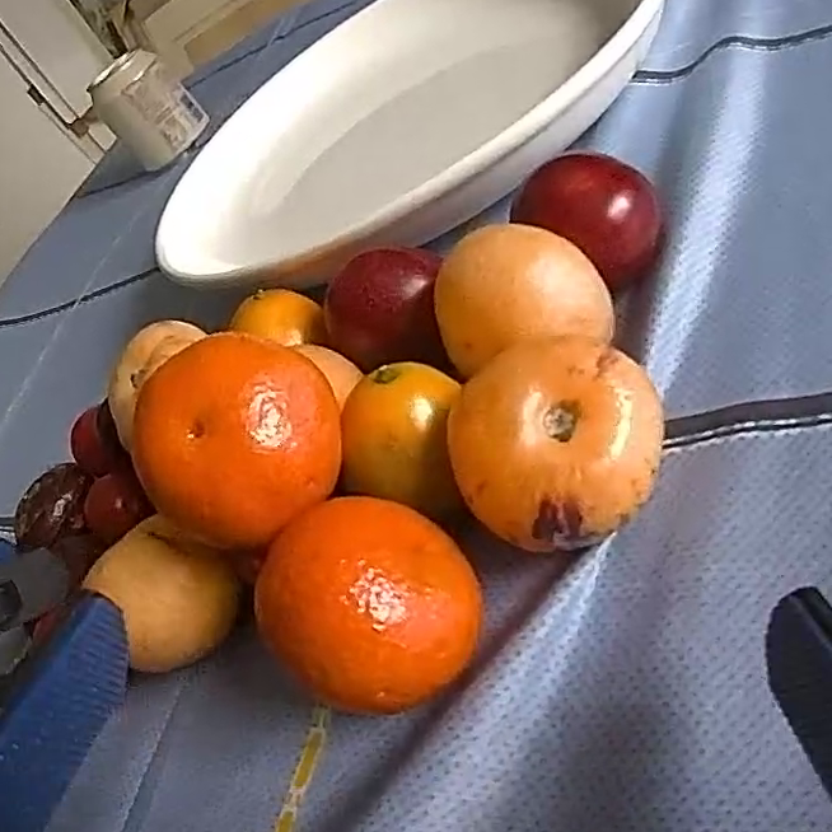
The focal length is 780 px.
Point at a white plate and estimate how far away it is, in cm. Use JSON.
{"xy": [430, 102], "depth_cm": 35.9}
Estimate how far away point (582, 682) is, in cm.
14.5
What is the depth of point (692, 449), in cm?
16.7
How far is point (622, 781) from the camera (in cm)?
12.7
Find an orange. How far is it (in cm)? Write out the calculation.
Location: (367, 596)
Edge pixels: (290, 525), (449, 684)
Span in pixels = √((449 - 290)² + (684 - 525)²) = 225 px
Physical span ≈ 4.5 cm
Distance = focal length × physical span / span in pixels = 780 × 4.5 / 225 = 15.6 cm
